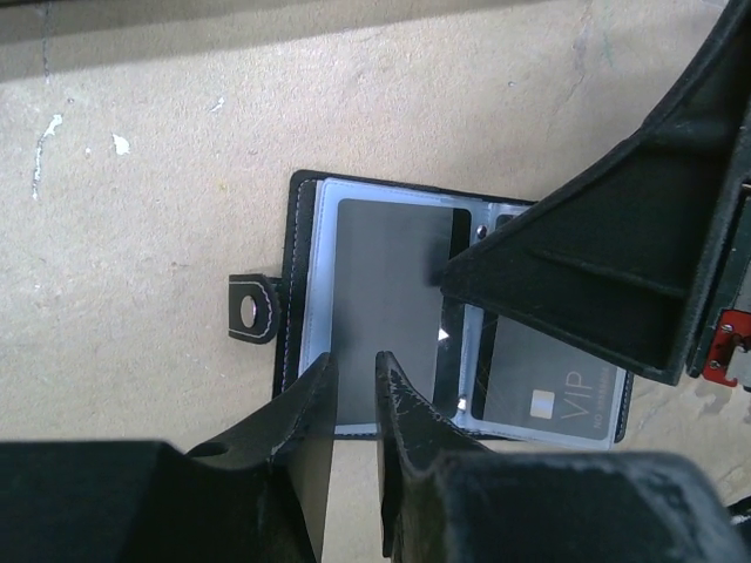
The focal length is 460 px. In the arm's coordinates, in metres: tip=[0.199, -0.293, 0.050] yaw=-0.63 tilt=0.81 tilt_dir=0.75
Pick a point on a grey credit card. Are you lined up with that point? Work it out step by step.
Grey credit card: at (538, 384)
Going straight down, the gripper lands at: (345, 348)
Error right in the image ~ 0.077 m
Error up in the image ~ -0.016 m
Image right, in the arm's axes = (cos(yaw), sin(yaw)) = (cos(-0.63), sin(-0.63)) = (0.808, -0.589)
Image up, in the arm's axes = (-sin(yaw), cos(yaw)) = (0.589, 0.808)
Move = error right * image right + error up * image up = 0.077 * (0.808, -0.589) + (-0.016) * (0.589, 0.808) = (0.053, -0.058) m
Target = tip + move = (0.199, -0.293) + (0.053, -0.058) = (0.252, -0.351) m
Distance to move = sqrt(0.053**2 + (-0.058)**2) = 0.079 m
Lined up (within 0.02 m)? 0.079 >= 0.02, so no
